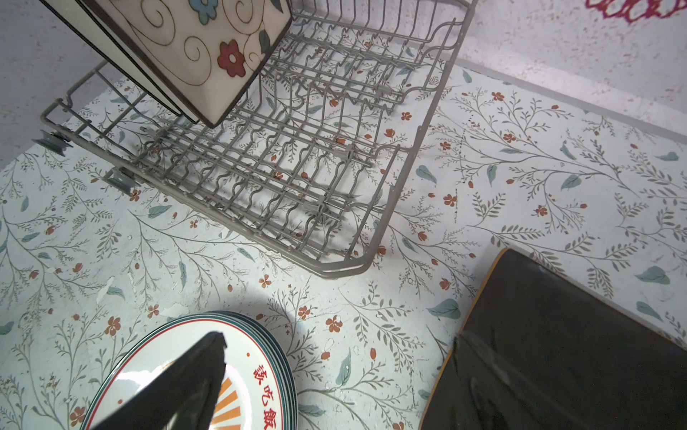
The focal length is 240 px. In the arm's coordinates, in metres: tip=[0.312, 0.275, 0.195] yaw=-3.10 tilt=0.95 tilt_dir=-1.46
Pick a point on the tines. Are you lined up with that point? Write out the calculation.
Tines: pixel (297, 167)
Going straight down, the gripper lands at: (354, 344)
Offset right in the image ≈ -0.072 m
Offset up in the image ≈ 0.204 m
Image right, in the arm's axes = (cos(yaw), sin(yaw)) = (cos(-3.10), sin(-3.10)) = (-0.999, -0.042)
Image up, in the arm's axes = (-sin(yaw), cos(yaw)) = (0.042, -0.999)
Move = offset right × image right + offset up × image up = -0.072 × (-0.999, -0.042) + 0.204 × (0.042, -0.999) = (0.080, -0.201) m
Target = tip + move = (0.312, 0.275) + (0.080, -0.201) = (0.392, 0.074) m
Length of the move = √(0.080² + (-0.201)²) = 0.216 m
Lined up (within 0.02 m)? 0.216 ≥ 0.02, so no
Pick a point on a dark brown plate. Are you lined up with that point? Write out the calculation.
Dark brown plate: pixel (557, 354)
Going straight down, the gripper lands at: (354, 344)
Offset right in the image ≈ 0.189 m
Offset up in the image ≈ -0.009 m
Image right, in the arm's axes = (cos(yaw), sin(yaw)) = (cos(-3.10), sin(-3.10)) = (-0.999, -0.042)
Image up, in the arm's axes = (-sin(yaw), cos(yaw)) = (0.042, -0.999)
Move = offset right × image right + offset up × image up = 0.189 × (-0.999, -0.042) + (-0.009) × (0.042, -0.999) = (-0.189, 0.001) m
Target = tip + move = (0.312, 0.275) + (-0.189, 0.001) = (0.123, 0.276) m
Length of the move = √((-0.189)² + 0.001²) = 0.189 m
Lined up (within 0.02 m)? 0.189 ≥ 0.02, so no
